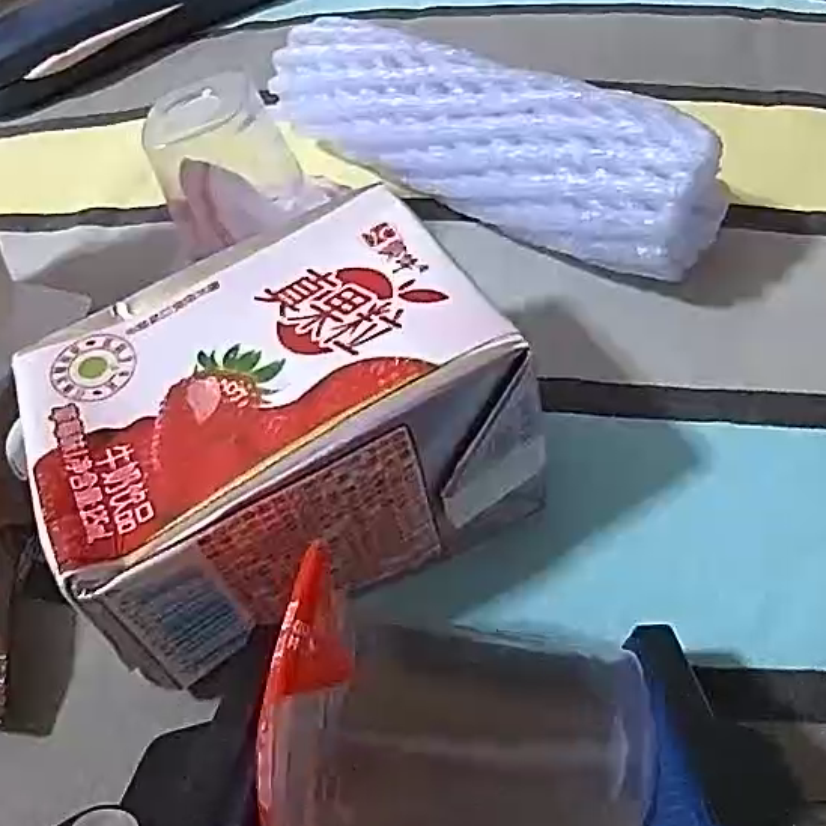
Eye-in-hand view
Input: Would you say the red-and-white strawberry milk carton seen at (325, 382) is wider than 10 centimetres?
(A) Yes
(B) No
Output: B
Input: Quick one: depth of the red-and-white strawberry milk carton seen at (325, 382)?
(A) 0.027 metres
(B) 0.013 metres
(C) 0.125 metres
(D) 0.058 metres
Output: C
